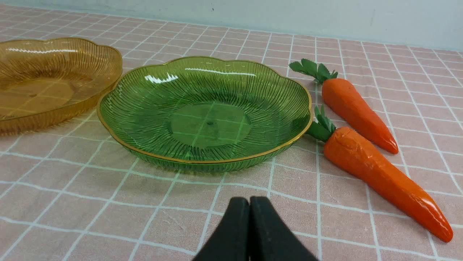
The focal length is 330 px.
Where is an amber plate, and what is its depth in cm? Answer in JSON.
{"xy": [60, 71], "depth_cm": 50.3}
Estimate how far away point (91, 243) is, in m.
0.268
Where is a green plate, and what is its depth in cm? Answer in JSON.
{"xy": [203, 113], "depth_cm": 43.7}
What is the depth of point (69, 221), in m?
0.285
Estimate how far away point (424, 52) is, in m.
0.670
